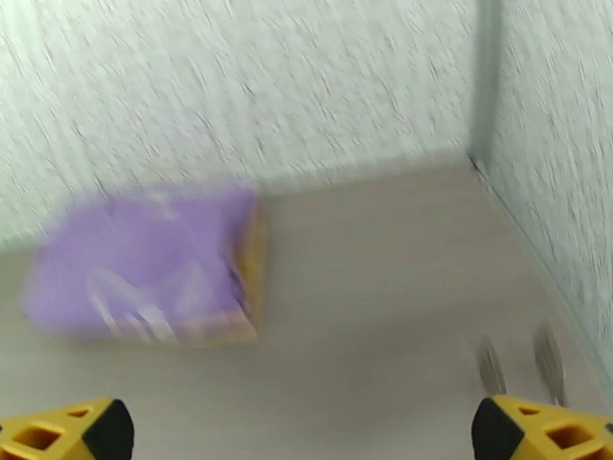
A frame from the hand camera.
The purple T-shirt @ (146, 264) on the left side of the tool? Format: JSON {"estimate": true}
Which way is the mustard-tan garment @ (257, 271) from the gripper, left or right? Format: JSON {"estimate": "left"}
